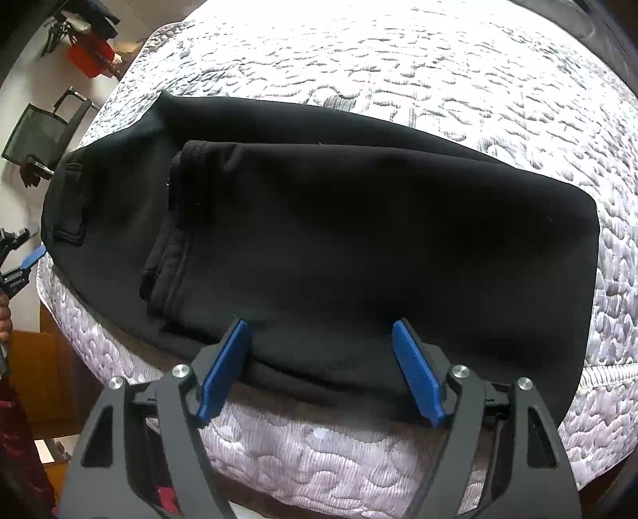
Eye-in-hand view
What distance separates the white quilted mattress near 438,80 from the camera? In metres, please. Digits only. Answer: 0.140
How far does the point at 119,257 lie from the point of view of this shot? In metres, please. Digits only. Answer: 0.158
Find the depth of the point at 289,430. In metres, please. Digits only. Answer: 0.116
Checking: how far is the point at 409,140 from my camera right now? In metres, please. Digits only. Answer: 0.120
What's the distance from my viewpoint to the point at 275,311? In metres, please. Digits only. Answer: 0.125
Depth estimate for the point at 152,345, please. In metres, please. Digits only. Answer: 0.133
